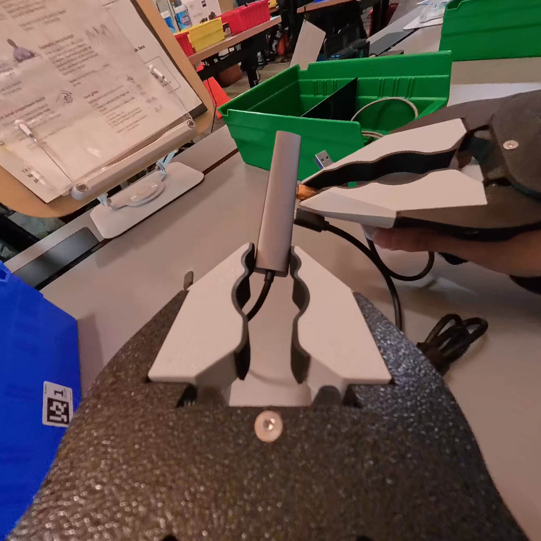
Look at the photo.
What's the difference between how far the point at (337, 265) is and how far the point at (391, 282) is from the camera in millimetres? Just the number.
45
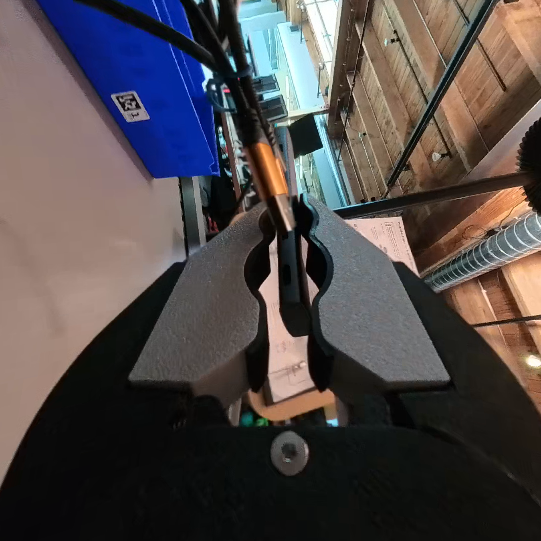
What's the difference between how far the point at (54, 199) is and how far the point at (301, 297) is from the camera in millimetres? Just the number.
163
